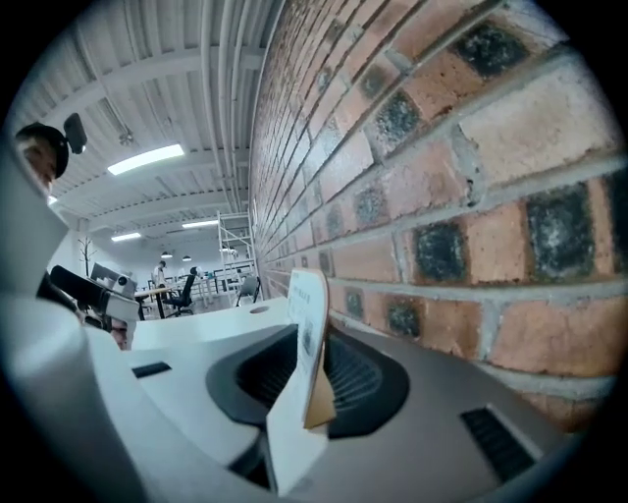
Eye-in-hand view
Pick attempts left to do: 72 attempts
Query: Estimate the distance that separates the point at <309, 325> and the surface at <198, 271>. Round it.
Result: The point at <309, 325> and the surface at <198, 271> sit about 4.09 m from each other.
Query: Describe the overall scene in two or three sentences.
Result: A fisheye view shows a large indoor workspace with a brick wall on the right and a white ribbed ceiling with bright lights. A thin pale item stands upright in the foreground among grey and black gripper parts. On the left, a person in a dark cap is partly visible, with desks and chairs further back.
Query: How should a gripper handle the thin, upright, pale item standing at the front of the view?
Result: Pinch its flat faces gently.
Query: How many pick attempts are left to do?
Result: 72 attempts
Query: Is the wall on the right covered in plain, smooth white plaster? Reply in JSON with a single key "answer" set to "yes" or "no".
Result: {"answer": "no"}
